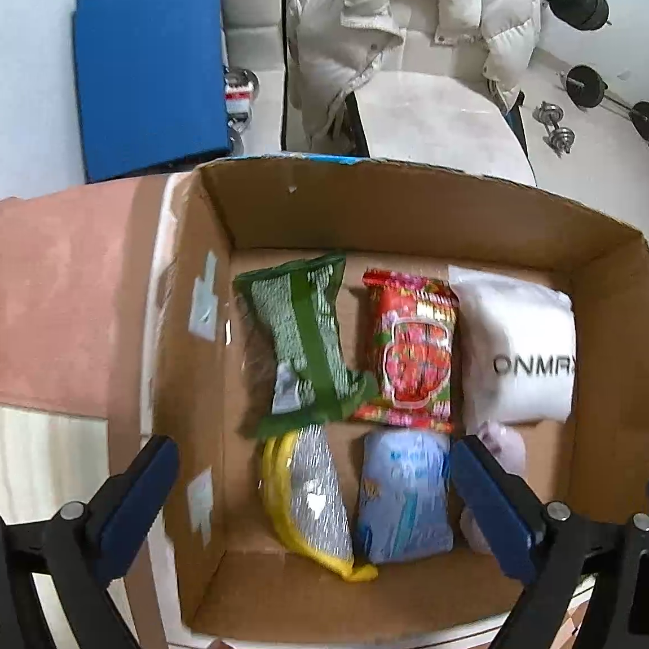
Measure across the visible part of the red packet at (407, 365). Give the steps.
Actual span ≈ 10.5 cm
Endpoints: (403, 426), (413, 275)
Apparent span = √((413 - 403)² + (426 - 275)²) = 151 px
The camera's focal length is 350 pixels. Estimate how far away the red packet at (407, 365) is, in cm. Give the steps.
Distance from the camera = focal length × actual span / apparent span = 350 × 10.5 / 151 = 24.3 cm
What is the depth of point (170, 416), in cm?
15.6
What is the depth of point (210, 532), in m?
0.19
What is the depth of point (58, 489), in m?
0.23
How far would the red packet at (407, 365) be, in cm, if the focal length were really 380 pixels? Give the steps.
Distance from the camera = focal length × actual span / apparent span = 380 × 10.5 / 151 = 26.4 cm
